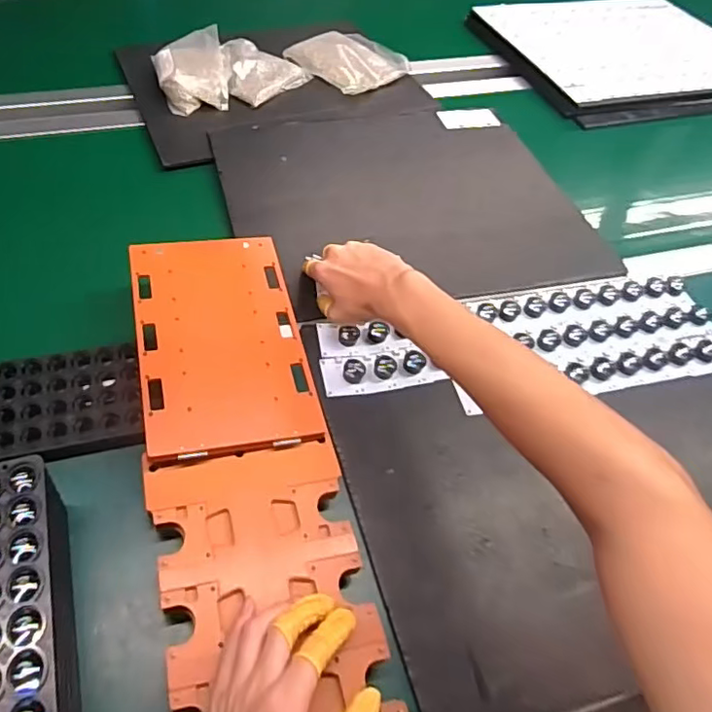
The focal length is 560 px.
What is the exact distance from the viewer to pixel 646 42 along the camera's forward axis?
1.113m

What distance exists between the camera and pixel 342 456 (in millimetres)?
564

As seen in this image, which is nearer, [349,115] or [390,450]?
[390,450]

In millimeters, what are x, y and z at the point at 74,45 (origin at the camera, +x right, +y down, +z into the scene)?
(-633, -701, 1074)

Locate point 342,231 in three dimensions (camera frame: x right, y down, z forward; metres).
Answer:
(-0.022, -0.168, 0.733)

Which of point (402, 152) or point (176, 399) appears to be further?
point (402, 152)

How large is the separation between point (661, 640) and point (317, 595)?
0.215 meters

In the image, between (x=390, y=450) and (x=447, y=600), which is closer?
(x=447, y=600)

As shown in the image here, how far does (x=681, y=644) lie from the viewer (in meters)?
0.336

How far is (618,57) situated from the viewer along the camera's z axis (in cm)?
106.6

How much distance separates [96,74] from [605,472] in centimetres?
127.7

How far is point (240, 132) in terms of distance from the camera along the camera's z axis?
78.2 cm

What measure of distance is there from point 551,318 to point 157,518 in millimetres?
484

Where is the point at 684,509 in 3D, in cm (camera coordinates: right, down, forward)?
(17.0, 7.6, 36.6)

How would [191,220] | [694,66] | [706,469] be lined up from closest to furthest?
[706,469] → [191,220] → [694,66]

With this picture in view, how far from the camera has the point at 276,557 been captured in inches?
18.71

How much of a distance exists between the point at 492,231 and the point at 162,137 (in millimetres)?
481

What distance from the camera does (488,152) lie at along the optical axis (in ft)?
2.832

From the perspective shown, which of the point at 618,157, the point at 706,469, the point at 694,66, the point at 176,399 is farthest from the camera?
the point at 618,157

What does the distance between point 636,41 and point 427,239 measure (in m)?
0.731

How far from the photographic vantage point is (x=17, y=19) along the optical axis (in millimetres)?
990

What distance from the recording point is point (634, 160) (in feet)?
4.797

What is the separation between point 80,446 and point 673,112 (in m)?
1.082
